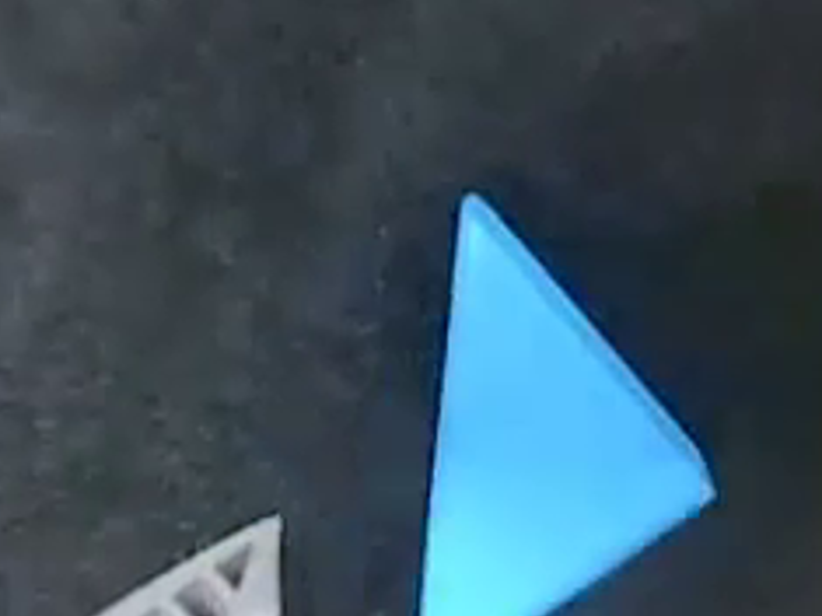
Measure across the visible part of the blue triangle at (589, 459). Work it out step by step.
Actual size ≈ 2.4 cm
Opposite edges: (435, 444), (707, 471)
Apparent size = √((707 - 435)² + (471 - 444)²) = 273 px
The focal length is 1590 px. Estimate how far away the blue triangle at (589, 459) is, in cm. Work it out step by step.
Depth = focal length · actual size / apparent size = 1590 · 2.4 / 273 = 14.0 cm
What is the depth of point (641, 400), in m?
0.14
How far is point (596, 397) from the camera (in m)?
0.14
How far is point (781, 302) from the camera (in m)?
0.14
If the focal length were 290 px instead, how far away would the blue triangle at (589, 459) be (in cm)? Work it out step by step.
Depth = focal length · actual size / apparent size = 290 · 2.4 / 273 = 2.5 cm
